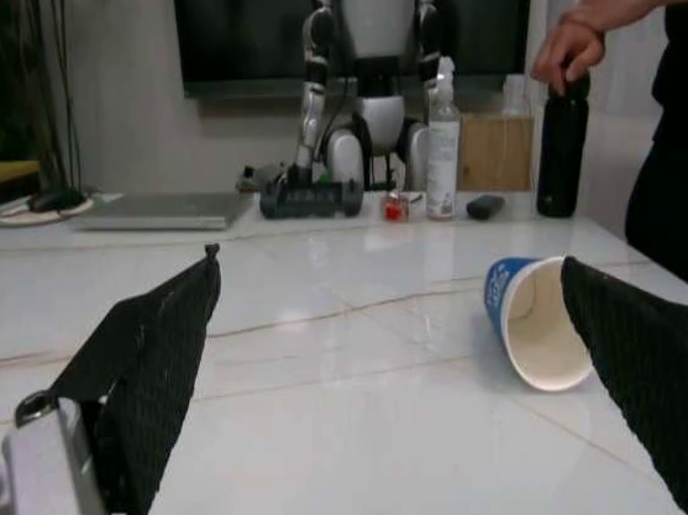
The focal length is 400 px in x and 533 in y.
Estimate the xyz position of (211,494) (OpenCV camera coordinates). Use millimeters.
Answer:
(-92, 123, 275)

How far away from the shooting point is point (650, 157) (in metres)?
0.741

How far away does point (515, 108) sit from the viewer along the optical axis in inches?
86.78

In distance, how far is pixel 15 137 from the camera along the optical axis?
234.7cm

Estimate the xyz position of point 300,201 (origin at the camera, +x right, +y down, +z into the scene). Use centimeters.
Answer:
(-8.6, -8.2, 78.5)

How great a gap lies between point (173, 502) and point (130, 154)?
9.118 ft

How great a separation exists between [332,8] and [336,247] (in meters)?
0.592

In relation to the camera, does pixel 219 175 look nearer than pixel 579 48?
No

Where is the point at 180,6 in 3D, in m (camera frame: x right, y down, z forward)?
(-0.941, -1.082, 2.295)

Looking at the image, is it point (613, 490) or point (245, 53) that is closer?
point (613, 490)

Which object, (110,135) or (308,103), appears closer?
(308,103)

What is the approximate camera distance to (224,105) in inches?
99.84

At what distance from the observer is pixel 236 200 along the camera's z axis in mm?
858

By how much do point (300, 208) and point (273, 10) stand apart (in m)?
1.814

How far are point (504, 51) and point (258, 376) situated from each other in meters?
2.311

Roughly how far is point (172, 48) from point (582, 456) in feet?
8.948

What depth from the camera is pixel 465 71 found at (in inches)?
89.82

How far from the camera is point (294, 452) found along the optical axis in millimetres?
305

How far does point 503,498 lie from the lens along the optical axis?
0.266 m

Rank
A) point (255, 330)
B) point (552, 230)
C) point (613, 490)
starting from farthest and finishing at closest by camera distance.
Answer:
point (552, 230)
point (255, 330)
point (613, 490)

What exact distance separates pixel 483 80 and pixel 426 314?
2096mm

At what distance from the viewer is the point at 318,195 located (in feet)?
2.632

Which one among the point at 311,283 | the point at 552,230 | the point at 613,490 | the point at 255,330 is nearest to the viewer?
the point at 613,490
